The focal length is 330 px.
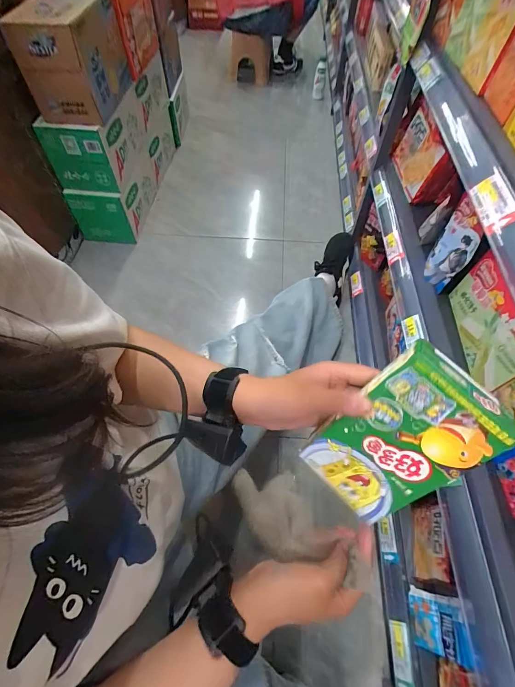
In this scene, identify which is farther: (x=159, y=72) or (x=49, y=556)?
(x=159, y=72)

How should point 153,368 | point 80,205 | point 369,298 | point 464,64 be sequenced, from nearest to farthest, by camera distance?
point 153,368 → point 464,64 → point 369,298 → point 80,205

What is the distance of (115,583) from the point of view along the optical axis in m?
0.294

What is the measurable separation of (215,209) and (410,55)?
85.5 centimetres

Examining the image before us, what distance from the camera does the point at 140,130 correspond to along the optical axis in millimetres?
1362

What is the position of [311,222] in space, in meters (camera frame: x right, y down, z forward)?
(0.231, -0.517, 1.420)

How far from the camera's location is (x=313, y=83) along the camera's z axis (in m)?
1.891

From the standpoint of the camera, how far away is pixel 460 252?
620 millimetres

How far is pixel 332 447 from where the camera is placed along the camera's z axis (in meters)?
0.297

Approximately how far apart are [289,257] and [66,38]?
0.898 meters

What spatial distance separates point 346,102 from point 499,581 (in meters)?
2.011

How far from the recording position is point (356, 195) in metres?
1.214

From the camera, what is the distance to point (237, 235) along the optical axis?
4.545ft

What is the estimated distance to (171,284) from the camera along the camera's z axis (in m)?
1.251

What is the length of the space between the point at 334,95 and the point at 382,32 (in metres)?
0.594

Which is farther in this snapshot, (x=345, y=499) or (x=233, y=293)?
(x=233, y=293)

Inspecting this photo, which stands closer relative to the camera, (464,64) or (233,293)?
(464,64)

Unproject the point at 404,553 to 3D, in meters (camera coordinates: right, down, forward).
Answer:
(0.305, 0.436, 0.678)

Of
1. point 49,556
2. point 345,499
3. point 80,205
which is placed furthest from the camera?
point 80,205

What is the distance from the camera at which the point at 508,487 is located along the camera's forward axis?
461mm

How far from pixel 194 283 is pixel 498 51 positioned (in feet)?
3.275

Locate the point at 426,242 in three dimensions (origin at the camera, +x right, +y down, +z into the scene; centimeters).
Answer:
(38.5, -23.0, 75.7)

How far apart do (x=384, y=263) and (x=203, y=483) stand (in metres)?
0.861
